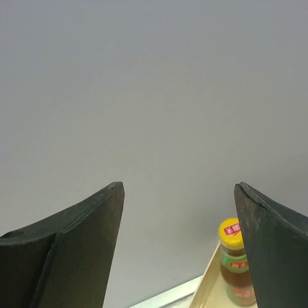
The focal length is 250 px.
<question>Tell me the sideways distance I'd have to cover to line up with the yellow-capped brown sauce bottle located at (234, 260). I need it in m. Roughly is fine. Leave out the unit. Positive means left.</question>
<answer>-0.06</answer>
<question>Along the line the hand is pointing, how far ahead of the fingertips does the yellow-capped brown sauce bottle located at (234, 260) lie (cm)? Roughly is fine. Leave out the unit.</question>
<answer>1</answer>
